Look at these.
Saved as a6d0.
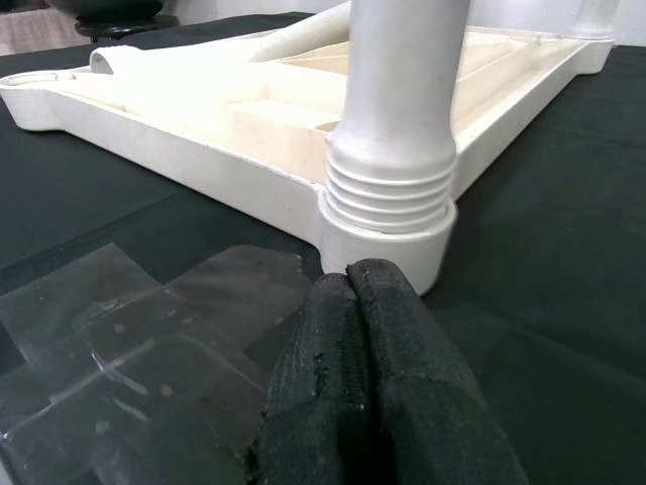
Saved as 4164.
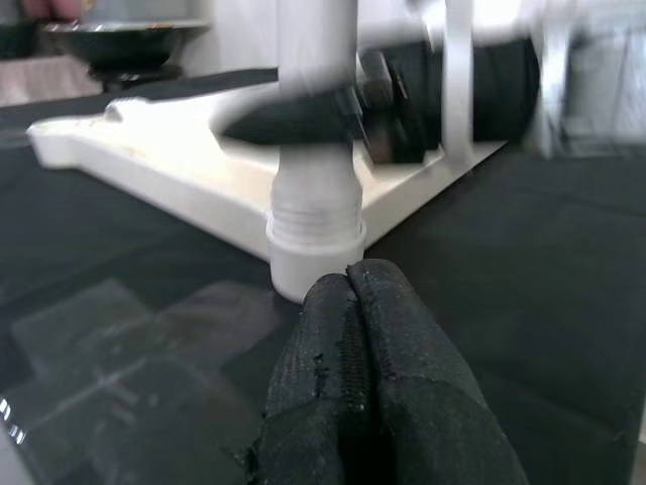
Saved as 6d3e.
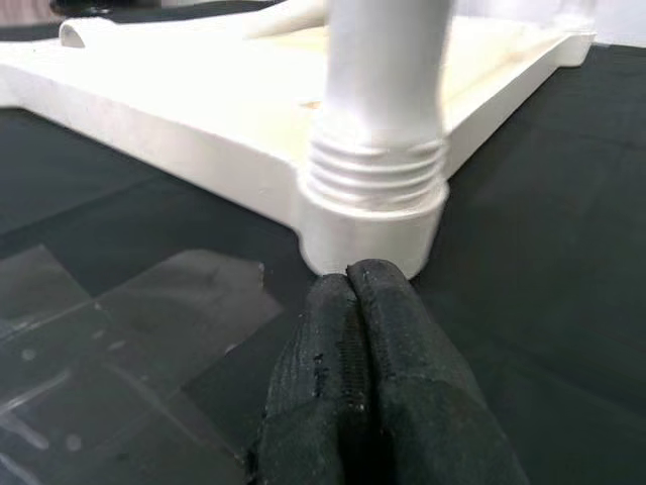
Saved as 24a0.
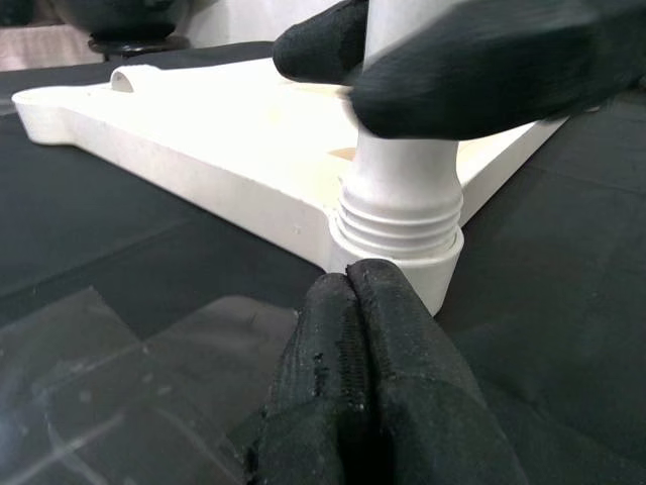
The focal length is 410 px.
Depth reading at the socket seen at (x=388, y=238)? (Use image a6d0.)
It's about 13 cm away.
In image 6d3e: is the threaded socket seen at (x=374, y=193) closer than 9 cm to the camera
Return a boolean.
false
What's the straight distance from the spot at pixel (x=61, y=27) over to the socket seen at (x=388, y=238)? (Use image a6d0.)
It comes to 136 cm.
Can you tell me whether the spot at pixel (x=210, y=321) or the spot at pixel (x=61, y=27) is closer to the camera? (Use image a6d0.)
The spot at pixel (x=210, y=321), by the look of it.
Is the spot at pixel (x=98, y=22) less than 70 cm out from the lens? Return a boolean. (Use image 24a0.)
false
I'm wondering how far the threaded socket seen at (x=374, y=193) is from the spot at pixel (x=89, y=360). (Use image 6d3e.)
My estimate is 10 cm.
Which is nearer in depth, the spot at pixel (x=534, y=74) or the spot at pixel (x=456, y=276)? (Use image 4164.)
The spot at pixel (x=534, y=74) sits closer.
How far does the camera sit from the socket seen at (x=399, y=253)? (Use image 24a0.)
The socket seen at (x=399, y=253) sits about 14 cm away.
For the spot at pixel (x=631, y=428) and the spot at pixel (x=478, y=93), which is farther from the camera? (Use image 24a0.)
The more distant is the spot at pixel (x=631, y=428).
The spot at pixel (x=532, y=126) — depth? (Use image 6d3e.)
The camera is 29 cm from the spot at pixel (x=532, y=126).
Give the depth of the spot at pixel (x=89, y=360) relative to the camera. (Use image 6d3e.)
The spot at pixel (x=89, y=360) sits about 12 cm away.
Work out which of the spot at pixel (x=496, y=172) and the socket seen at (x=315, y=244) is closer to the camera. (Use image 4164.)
The socket seen at (x=315, y=244) is nearer.
